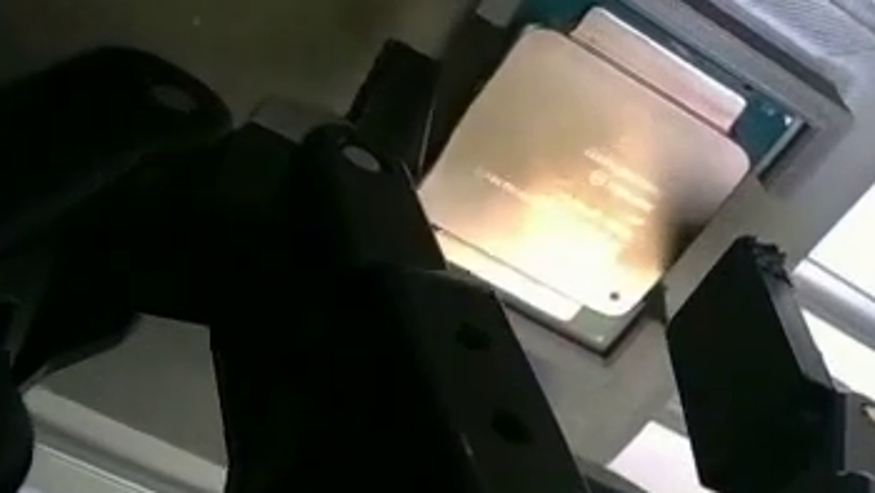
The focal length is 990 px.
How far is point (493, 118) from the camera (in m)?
0.147
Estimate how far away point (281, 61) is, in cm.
15.8
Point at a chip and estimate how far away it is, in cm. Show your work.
Position in the image: (608, 143)
Edge pixels: (466, 113), (674, 256)
Size in pixels = √((674 − 466)² + (256 − 113)²) = 252 px
Real size ≈ 4.1 cm
Depth = focal length × real size ÷ size in pixels = 990 × 4.1 ÷ 252 = 16.1 cm
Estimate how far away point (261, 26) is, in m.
0.155
